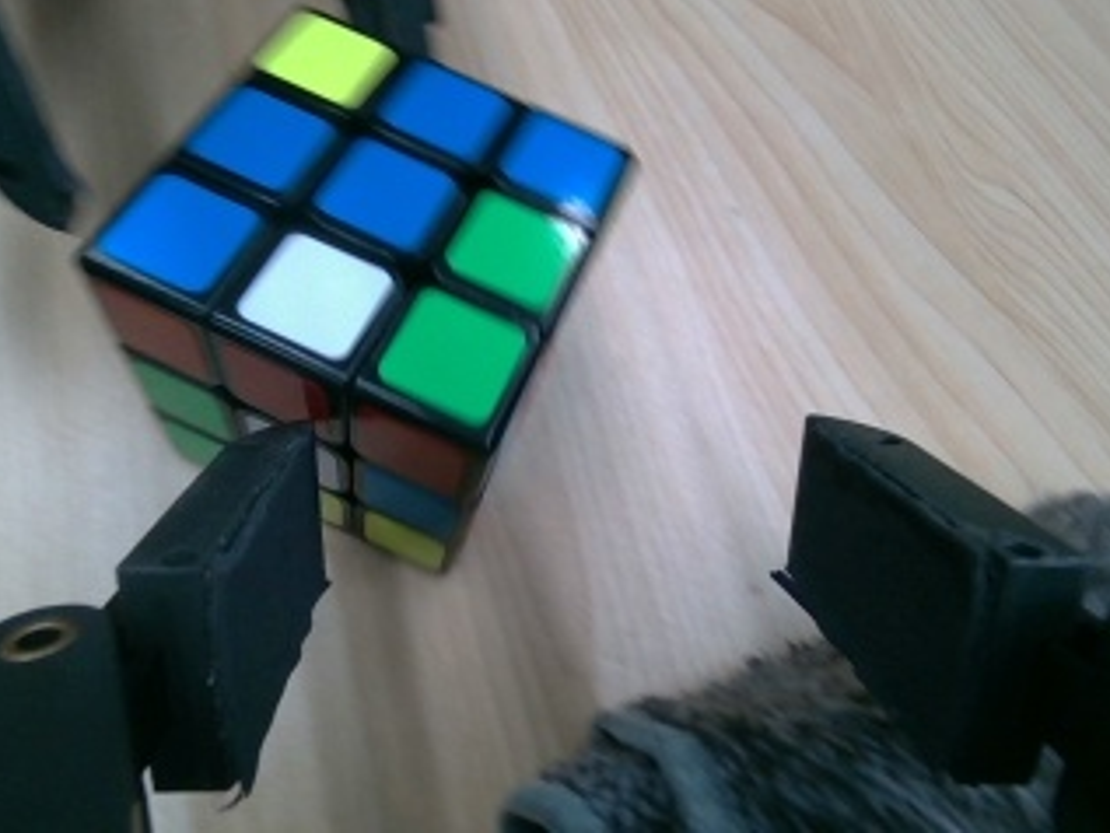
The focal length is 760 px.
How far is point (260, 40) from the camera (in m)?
0.187
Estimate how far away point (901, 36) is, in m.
0.234
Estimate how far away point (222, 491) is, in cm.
7.6
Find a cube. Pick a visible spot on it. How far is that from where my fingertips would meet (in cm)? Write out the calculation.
Where the fingertips would meet: pixel (552, 457), depth ~ 11.2 cm
Cube: pixel (348, 257), depth ~ 9.6 cm
Ahead = object depth - fingertip depth = 9.6 - 11.2 = -1.6 cm
Right of the fingertips ~ -2.7 cm
Down from the fingertips ~ -2.6 cm
Straight-line distance = sqrt(ahead**2 + right**2 + down**2) = sqrt((-1.6)**2 + (-2.7)**2 + (-2.6)**2) = 4.1 cm
